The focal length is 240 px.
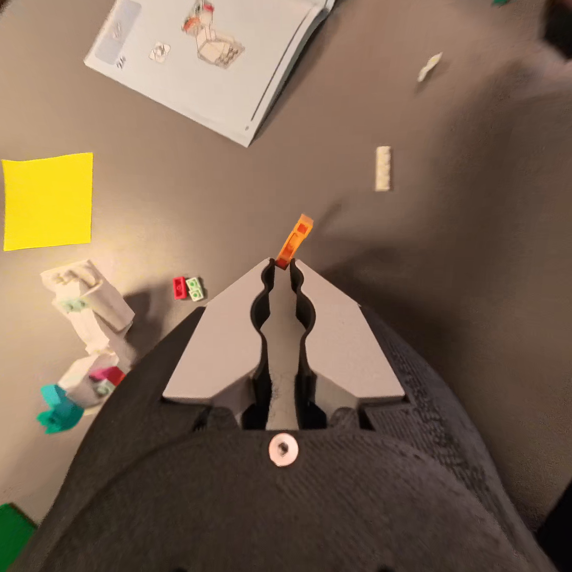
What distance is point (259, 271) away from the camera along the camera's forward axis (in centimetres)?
11.9

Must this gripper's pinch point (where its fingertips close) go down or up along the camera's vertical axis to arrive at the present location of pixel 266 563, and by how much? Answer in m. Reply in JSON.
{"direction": "down", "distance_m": 0.058}

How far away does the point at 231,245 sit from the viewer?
0.593 feet

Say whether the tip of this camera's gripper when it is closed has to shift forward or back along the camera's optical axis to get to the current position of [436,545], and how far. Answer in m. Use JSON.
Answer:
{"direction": "back", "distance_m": 0.113}

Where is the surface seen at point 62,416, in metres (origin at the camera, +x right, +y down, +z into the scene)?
(-0.115, 0.067, 0.124)

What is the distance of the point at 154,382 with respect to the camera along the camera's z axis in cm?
6.7

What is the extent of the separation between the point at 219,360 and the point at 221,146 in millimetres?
179

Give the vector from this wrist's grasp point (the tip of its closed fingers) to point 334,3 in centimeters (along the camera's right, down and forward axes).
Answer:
(3.8, -20.9, 3.9)

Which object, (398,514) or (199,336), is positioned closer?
(398,514)

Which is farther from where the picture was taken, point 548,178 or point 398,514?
point 548,178

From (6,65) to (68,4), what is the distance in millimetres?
79

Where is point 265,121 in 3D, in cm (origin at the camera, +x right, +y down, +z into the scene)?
(-1.6, -12.9, 18.8)

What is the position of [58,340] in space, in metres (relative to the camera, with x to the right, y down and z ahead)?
(-0.177, 0.042, 0.187)

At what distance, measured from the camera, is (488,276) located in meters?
0.160

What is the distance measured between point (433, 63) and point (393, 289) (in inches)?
6.40

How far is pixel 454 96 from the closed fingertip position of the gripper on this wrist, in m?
0.174

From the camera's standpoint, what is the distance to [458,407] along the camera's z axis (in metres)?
0.062

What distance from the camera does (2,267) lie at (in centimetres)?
19.8

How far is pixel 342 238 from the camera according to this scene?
17.3 cm

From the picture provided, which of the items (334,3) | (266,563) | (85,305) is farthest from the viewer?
(334,3)

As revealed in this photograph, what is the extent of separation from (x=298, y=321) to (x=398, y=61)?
8.26 inches

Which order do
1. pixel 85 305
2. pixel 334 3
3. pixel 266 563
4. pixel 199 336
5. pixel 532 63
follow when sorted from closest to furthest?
1. pixel 266 563
2. pixel 199 336
3. pixel 85 305
4. pixel 532 63
5. pixel 334 3

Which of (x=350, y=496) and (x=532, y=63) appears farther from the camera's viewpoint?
(x=532, y=63)

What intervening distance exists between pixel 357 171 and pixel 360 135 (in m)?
0.028

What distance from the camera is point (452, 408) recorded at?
2.43 inches

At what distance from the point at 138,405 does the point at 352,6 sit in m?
0.296

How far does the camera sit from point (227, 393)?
6.5 cm
